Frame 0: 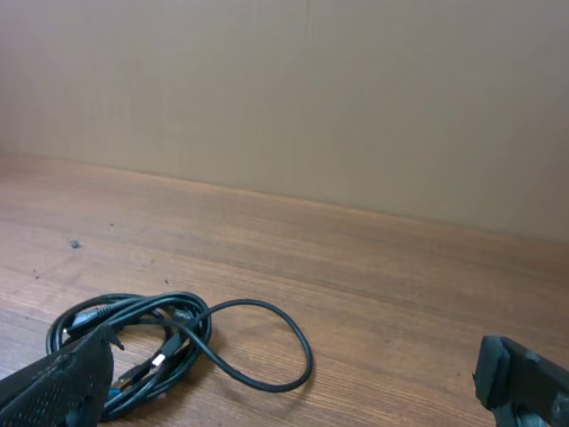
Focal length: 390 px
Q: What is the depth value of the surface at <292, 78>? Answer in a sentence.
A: I'd estimate 595 mm.
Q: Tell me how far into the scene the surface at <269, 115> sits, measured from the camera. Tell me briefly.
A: Maybe 631 mm.
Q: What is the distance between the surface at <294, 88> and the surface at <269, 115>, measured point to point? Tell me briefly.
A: About 62 mm.
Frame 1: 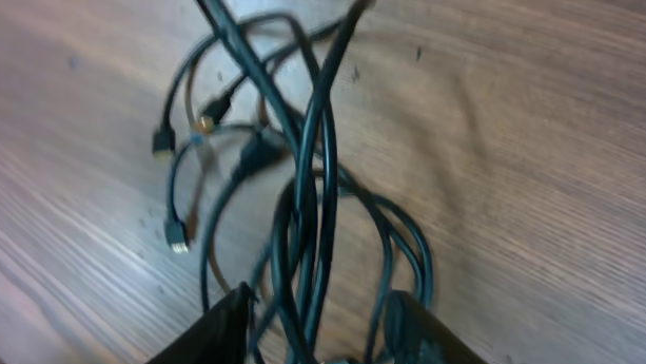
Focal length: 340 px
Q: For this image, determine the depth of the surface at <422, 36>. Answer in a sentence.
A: Its depth is about 214 mm.
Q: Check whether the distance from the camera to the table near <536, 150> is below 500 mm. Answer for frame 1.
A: yes
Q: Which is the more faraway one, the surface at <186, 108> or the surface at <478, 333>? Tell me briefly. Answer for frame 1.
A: The surface at <186, 108>, by depth.
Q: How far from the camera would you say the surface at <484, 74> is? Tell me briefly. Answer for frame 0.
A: Maybe 502 mm.
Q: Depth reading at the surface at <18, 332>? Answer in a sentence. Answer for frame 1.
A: I'd estimate 345 mm.
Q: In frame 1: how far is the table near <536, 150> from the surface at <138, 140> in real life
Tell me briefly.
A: Somewhere around 294 mm.
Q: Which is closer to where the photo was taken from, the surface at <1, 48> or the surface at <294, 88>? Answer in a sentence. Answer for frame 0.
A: The surface at <294, 88> is nearer the lens.
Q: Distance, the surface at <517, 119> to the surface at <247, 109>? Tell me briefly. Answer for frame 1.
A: Somewhere around 180 mm.
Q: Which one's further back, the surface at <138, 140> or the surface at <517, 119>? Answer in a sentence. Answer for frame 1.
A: That's the surface at <138, 140>.
